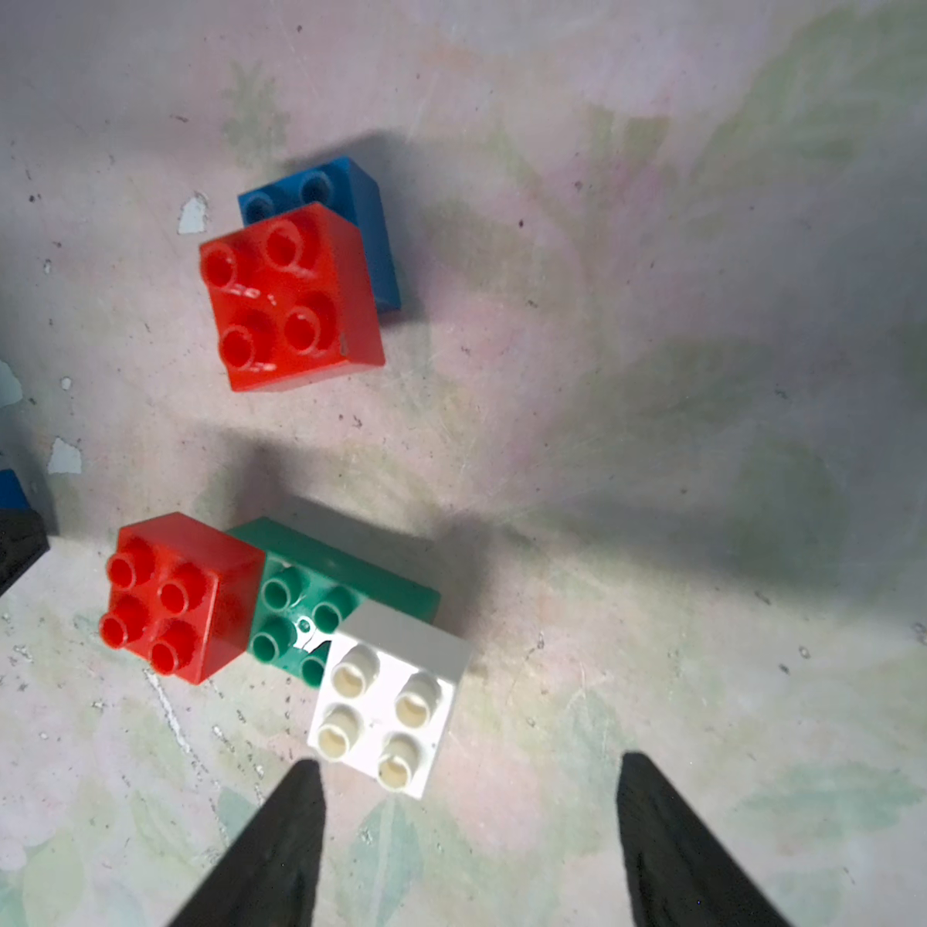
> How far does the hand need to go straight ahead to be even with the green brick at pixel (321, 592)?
2.1 inches
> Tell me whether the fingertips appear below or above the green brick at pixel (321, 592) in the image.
below
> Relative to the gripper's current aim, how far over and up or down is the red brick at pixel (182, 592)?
left by 2.8 inches, up by 0.1 inches
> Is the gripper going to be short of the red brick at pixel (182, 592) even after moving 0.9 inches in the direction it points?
yes
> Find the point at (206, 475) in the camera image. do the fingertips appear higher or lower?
lower
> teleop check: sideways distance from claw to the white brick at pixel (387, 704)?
left by 0.7 inches
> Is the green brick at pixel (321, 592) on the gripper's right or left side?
left
